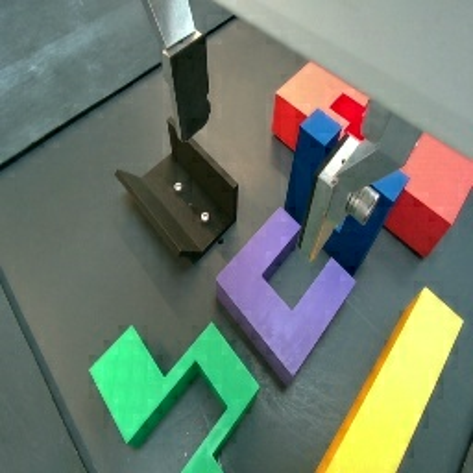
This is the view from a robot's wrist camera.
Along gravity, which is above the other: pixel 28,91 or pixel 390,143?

pixel 390,143

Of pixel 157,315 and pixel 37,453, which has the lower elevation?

pixel 157,315

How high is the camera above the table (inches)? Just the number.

11.2

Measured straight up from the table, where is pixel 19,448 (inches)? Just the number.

1.1

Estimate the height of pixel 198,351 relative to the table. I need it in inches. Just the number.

1.2

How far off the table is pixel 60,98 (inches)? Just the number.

1.0

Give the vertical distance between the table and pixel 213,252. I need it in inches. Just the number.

0.0

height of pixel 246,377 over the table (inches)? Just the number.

1.2

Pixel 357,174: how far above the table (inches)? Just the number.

8.2

